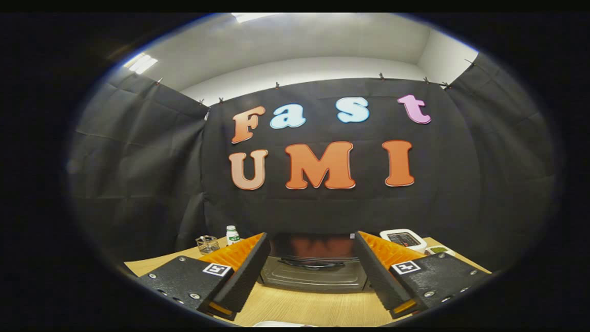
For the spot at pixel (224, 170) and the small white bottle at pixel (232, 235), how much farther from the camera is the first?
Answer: approx. 46.9 centimeters
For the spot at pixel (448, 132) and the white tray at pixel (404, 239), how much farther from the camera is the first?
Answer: approx. 24.0 centimeters
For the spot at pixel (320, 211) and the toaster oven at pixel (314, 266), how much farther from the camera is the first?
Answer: approx. 53.1 centimeters
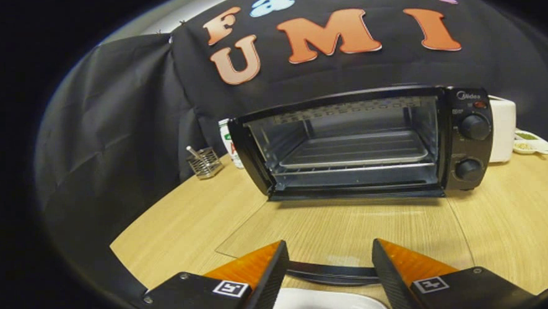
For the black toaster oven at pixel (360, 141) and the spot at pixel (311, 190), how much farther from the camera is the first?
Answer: approx. 6.8 centimeters
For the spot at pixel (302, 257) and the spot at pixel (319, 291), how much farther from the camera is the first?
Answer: approx. 6.3 centimeters
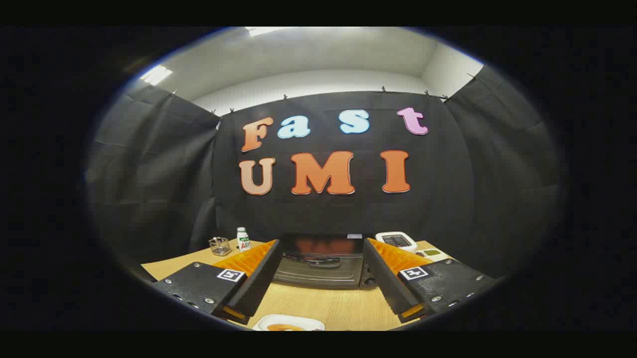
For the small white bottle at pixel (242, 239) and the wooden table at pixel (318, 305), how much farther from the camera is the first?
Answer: approx. 36.0 centimeters
